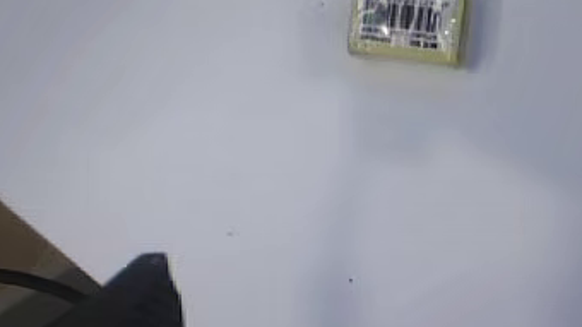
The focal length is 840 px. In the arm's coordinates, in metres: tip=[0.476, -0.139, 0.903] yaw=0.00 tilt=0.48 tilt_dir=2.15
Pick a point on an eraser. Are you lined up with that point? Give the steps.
Eraser: at (409, 23)
Spot straight below the gripper: (501, 175)
Error right in the picture ≈ -0.024 m
Error up in the picture ≈ 0.042 m
Picture right, in the arm's axes = (cos(yaw), sin(yaw)) = (cos(0.00), sin(0.00)) = (1.000, 0.000)
Picture up, in the arm's axes = (-sin(yaw), cos(yaw)) = (0.000, 1.000)
Move = error right × picture right + error up × picture up = -0.024 × (1.000, 0.000) + 0.042 × (0.000, 1.000) = (-0.024, 0.042) m
Goal = tip + move = (0.476, -0.139) + (-0.024, 0.042) = (0.452, -0.097) m
Length of the move = √((-0.024)² + 0.042²) = 0.048 m
Lined up (within 0.02 m)? 0.048 ≥ 0.02, so no
